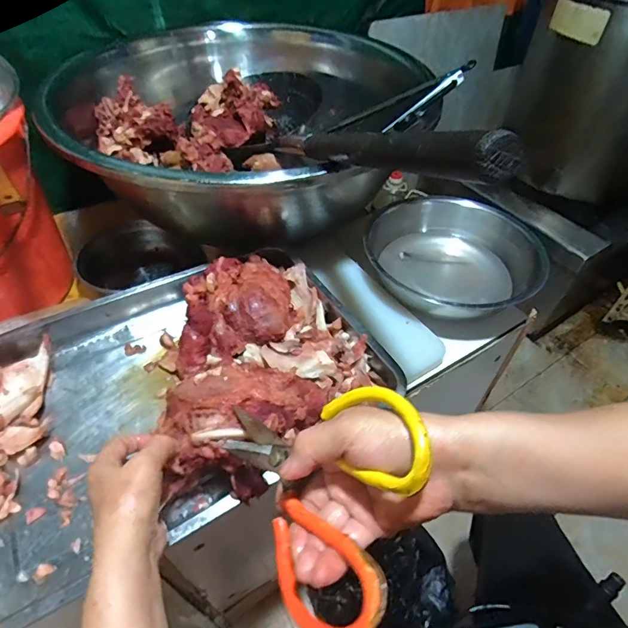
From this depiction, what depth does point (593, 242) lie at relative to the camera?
51.06 inches

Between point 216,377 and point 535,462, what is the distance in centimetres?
30.8

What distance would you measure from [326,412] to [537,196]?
135.1cm

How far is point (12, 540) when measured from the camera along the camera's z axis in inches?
16.39

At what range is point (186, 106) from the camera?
951 mm

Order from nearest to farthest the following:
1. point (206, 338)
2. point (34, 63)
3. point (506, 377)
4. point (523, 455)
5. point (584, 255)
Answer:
point (523, 455) → point (206, 338) → point (34, 63) → point (584, 255) → point (506, 377)

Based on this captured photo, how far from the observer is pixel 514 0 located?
167.7 cm

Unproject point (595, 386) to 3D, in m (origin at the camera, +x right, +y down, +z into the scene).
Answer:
(1.007, 0.260, 1.486)

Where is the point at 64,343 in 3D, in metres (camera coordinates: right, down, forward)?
(-0.354, 0.041, 0.591)

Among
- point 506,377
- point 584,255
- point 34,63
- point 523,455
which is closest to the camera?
point 523,455

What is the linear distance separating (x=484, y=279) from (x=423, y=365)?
0.708ft

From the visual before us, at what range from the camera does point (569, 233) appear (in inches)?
50.45

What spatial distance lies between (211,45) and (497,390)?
1.29 m

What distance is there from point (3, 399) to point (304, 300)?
403 mm

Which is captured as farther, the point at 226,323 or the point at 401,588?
the point at 401,588

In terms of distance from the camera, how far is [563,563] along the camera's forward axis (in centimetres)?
56.7

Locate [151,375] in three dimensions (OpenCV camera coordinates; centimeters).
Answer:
(-21.8, 8.3, 55.6)

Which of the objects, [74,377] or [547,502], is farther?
[74,377]

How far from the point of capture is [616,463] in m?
0.25

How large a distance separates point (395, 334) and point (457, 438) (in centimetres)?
40.1

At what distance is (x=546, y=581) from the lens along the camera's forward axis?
571 mm

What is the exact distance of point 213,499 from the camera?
1.453 ft

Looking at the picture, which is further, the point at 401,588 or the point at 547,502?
the point at 401,588
